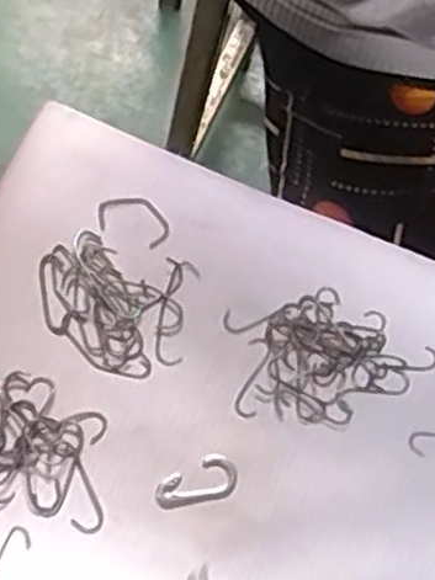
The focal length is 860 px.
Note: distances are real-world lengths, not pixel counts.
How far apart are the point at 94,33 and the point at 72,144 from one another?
0.973m

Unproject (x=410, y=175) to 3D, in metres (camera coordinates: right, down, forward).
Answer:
(0.125, -0.074, 0.562)

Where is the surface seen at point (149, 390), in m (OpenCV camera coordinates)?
(-0.032, 0.048, 0.403)

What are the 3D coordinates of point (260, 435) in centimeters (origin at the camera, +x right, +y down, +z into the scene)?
(2.0, 6.8, 40.3)

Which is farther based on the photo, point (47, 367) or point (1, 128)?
point (1, 128)

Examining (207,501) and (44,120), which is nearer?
(207,501)

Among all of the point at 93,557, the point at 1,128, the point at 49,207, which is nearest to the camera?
the point at 93,557

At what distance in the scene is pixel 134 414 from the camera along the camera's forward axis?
398mm

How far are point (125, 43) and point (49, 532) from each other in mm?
1076

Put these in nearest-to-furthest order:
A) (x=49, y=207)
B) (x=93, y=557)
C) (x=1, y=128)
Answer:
(x=93, y=557), (x=49, y=207), (x=1, y=128)

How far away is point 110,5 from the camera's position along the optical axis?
1.371 metres

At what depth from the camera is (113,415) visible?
39.7 centimetres

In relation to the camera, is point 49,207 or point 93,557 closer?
point 93,557

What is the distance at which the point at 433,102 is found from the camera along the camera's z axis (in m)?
0.551

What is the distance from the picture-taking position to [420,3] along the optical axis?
0.292 meters

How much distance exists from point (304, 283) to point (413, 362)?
64mm

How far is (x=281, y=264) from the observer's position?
1.393 ft

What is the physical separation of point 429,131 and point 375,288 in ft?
0.565

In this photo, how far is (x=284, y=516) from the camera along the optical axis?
0.393 m

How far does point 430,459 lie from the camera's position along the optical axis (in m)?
0.409

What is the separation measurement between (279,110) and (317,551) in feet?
1.115

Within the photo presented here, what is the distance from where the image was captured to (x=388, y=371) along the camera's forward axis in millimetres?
417

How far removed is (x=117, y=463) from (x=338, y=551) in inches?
4.23
